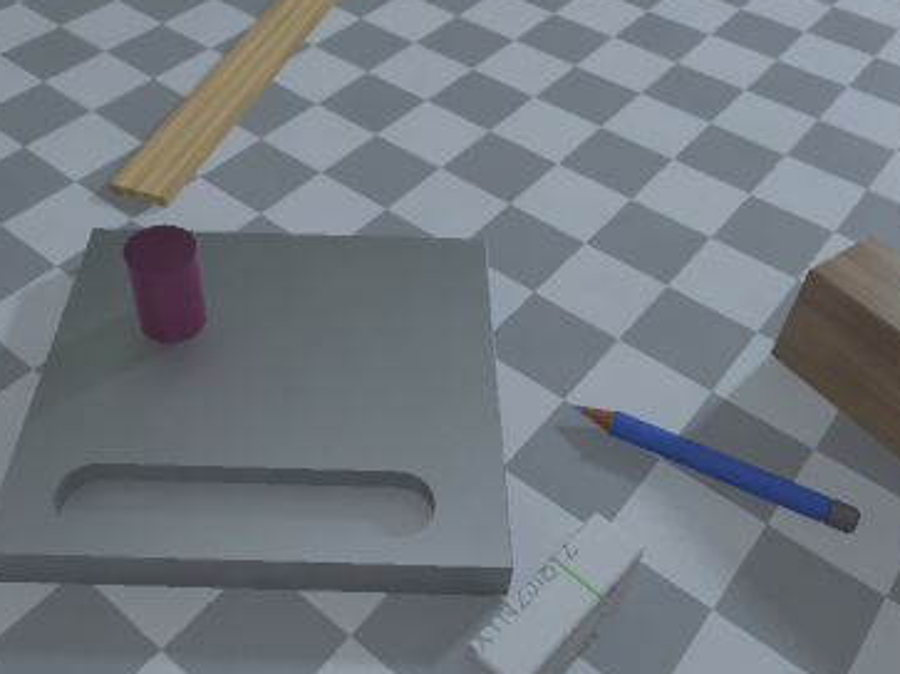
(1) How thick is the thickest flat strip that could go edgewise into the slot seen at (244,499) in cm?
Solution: 2.2 cm.
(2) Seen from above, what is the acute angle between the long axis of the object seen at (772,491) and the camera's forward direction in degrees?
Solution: 69°.
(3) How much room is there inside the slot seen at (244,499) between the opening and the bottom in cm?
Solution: 0.8 cm.
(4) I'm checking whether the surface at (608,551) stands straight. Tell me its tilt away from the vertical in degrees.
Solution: 90°.
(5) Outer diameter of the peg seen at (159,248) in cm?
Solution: 2.2 cm.
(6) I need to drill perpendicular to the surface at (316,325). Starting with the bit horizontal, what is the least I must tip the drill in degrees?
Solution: 90°.
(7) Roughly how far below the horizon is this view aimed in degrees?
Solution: 48°.
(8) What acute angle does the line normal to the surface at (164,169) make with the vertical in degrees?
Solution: 0°.
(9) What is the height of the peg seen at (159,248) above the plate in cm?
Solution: 3.2 cm.
